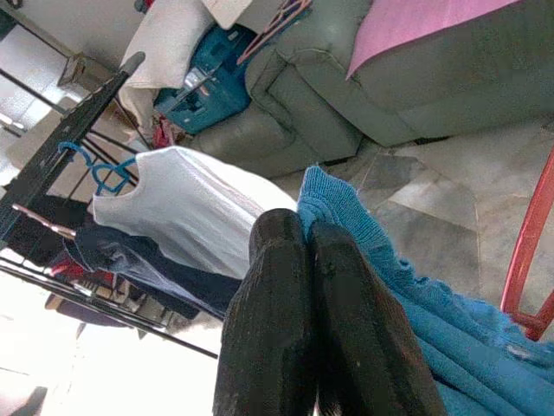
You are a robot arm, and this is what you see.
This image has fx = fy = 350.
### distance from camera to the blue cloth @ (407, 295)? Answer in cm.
About 11.7 cm

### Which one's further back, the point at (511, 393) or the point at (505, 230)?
The point at (505, 230)

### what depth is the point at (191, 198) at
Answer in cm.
About 70.9 cm

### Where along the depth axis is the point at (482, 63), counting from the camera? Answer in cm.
About 75.0 cm

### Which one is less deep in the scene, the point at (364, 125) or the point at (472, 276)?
The point at (472, 276)

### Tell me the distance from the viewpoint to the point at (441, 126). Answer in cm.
About 97.7 cm

